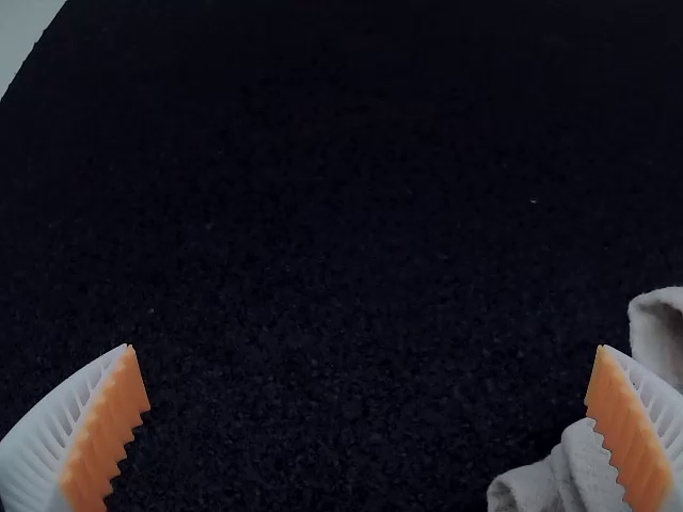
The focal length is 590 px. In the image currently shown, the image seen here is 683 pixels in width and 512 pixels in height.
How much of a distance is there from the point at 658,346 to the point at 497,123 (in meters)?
0.172

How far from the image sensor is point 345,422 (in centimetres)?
19.4

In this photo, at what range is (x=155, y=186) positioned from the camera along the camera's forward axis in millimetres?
262

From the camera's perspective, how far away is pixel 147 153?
0.908ft

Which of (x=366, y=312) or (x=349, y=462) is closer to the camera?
(x=349, y=462)

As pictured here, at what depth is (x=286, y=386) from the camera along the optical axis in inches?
7.93

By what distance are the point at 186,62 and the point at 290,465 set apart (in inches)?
10.25

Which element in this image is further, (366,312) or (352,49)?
(352,49)

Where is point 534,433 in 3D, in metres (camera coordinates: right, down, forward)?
(0.057, 0.059, 0.192)

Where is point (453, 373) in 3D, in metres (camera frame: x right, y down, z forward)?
(0.029, 0.038, 0.207)

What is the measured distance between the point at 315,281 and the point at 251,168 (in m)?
0.074

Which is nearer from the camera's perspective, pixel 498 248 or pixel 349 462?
pixel 349 462

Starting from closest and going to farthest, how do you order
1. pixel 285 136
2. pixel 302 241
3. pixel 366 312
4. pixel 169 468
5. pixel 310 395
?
1. pixel 169 468
2. pixel 310 395
3. pixel 366 312
4. pixel 302 241
5. pixel 285 136

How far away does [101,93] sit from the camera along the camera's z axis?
314mm

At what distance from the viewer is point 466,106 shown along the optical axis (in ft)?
1.005

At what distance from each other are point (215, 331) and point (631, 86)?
29.6 centimetres

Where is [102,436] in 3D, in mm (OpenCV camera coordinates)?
(-50, 32, 94)

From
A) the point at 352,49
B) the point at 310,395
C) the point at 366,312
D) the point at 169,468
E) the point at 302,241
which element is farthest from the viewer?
the point at 352,49

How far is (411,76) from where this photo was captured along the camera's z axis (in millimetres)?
322

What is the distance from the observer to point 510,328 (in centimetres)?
21.9

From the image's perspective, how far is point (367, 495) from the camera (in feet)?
0.583

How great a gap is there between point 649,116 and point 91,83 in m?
0.354

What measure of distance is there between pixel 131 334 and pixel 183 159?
101 mm
